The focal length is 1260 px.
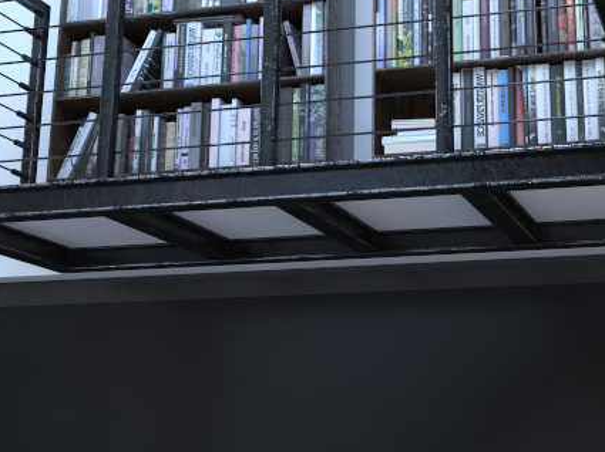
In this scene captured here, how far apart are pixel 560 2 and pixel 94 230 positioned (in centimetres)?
172

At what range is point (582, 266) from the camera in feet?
13.7

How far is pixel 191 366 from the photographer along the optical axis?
4594 mm

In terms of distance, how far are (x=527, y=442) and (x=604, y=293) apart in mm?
545

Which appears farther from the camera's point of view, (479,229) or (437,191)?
(479,229)

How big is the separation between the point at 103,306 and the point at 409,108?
137 centimetres

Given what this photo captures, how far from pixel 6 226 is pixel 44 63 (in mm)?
654

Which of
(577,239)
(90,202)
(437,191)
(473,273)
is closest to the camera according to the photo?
(437,191)

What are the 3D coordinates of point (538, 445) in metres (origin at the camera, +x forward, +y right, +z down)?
(4.11, 0.76, 0.71)

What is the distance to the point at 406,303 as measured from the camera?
172 inches

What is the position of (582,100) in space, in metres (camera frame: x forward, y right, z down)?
(3.90, 0.88, -0.39)

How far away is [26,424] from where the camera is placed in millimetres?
4777

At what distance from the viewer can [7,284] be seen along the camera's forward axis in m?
4.92

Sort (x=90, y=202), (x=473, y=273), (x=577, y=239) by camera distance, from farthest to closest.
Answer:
(x=473, y=273) > (x=577, y=239) > (x=90, y=202)

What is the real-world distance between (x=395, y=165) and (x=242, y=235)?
1.10 metres

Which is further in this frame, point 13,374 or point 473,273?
point 13,374

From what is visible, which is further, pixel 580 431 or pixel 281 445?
pixel 281 445

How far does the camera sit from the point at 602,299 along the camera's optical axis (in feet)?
13.5

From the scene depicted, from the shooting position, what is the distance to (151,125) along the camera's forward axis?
173 inches

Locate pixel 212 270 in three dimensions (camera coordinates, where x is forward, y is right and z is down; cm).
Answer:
(460, -32, 16)

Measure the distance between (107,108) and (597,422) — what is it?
183 cm

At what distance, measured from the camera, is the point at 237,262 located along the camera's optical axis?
442cm

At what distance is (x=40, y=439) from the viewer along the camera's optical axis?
15.6ft
